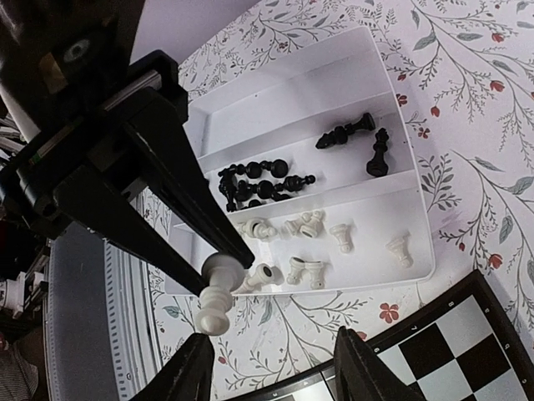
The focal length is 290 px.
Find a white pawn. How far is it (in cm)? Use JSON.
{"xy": [340, 231], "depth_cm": 23.2}
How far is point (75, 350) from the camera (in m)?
0.43
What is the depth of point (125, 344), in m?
0.35
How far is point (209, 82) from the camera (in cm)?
44.9
